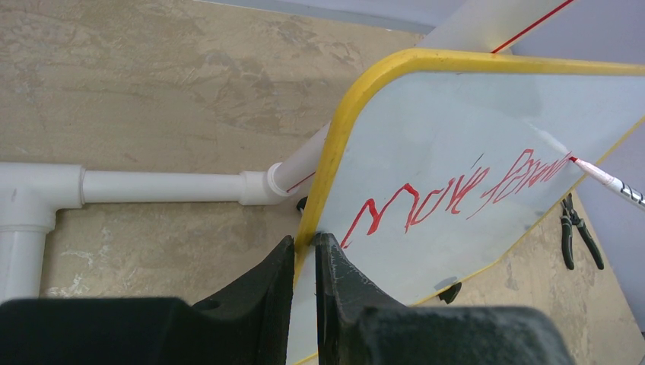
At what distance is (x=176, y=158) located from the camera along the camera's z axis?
307 mm

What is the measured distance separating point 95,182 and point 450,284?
14.70 inches

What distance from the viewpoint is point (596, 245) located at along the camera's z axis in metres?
0.686

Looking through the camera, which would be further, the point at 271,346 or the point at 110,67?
the point at 110,67

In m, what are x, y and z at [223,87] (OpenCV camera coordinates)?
(-0.114, -0.108, 0.357)

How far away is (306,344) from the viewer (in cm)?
25.4

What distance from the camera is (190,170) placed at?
1.018ft

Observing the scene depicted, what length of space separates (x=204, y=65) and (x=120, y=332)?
37.1 cm

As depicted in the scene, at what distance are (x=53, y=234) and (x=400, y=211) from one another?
0.257 meters

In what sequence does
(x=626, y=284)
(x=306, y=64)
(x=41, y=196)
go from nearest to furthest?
(x=41, y=196) → (x=306, y=64) → (x=626, y=284)

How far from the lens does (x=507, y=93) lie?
14.6 cm

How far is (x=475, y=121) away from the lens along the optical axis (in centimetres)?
14.9

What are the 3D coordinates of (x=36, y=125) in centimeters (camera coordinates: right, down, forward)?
(-23.6, -4.9, 26.2)

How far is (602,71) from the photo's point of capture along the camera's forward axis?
181 mm

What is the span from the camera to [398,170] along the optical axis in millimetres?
145

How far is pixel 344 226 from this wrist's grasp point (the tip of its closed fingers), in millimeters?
18

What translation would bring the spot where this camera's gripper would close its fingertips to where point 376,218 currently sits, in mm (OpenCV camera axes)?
(33, -7, 18)

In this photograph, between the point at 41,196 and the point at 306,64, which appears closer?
the point at 41,196

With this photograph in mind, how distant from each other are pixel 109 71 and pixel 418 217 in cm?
30.7

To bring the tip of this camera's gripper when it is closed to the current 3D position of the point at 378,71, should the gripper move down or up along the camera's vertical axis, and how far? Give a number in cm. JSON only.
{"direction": "up", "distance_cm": 5.9}

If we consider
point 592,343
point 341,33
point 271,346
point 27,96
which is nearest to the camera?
point 271,346

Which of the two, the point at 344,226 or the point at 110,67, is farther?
the point at 110,67

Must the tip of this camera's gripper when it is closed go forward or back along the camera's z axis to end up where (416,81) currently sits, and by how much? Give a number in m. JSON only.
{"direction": "back", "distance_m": 0.038}

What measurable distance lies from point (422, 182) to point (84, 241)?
0.845 feet

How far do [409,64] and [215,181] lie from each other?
23.4cm

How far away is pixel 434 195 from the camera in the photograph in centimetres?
18.3

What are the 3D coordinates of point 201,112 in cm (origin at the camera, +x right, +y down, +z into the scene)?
(-13.0, -7.5, 33.5)
